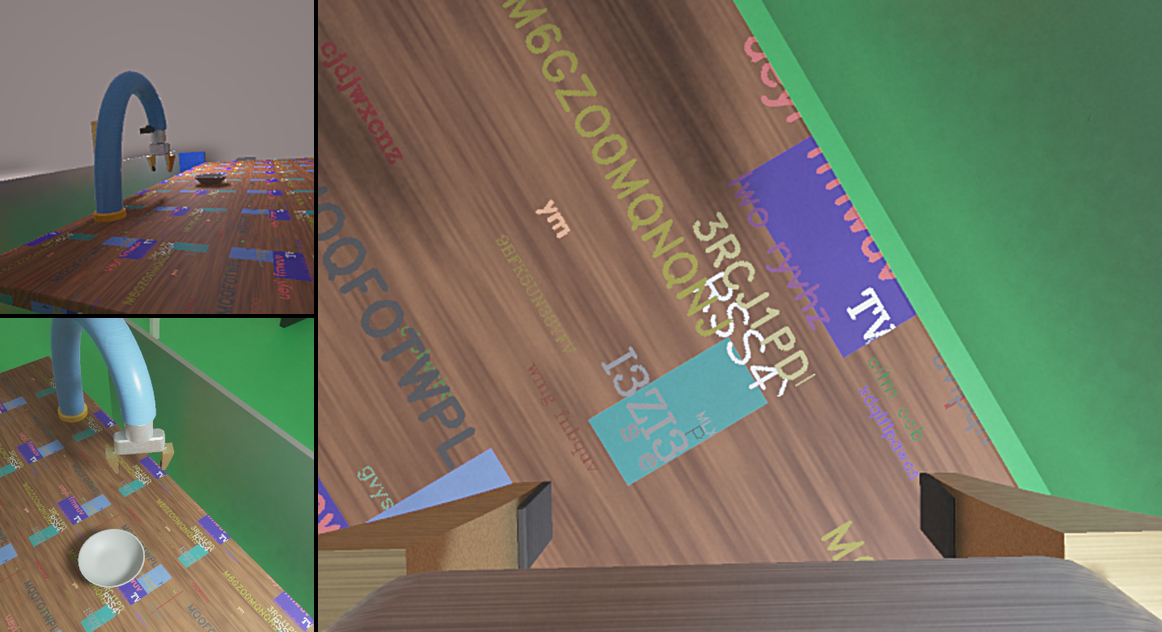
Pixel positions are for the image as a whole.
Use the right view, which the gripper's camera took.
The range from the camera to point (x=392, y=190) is 238 mm.
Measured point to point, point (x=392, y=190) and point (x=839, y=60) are 727 mm apart.
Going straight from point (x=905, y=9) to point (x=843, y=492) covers 543 mm.
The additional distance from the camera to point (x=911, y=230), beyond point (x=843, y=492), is 702 mm.
